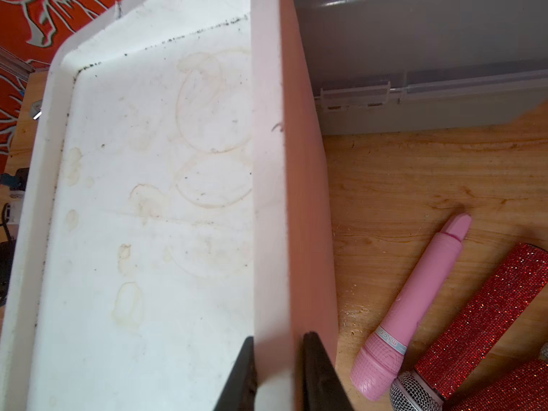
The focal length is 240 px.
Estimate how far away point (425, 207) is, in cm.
32.6
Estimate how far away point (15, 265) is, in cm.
15.7
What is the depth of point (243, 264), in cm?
12.1
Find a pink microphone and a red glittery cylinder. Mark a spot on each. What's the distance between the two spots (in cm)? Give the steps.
Pink microphone: pixel (380, 356), depth ~ 27.9 cm
Red glittery cylinder: pixel (528, 268), depth ~ 25.9 cm
Gap in the image plane ~ 18.2 cm
Depth gap = 27.9 - 25.9 = 2.0 cm
Total distance = sqrt(gap in the image plane**2 + depth gap**2) = sqrt(18.2**2 + 2.0**2) = 18.3 cm
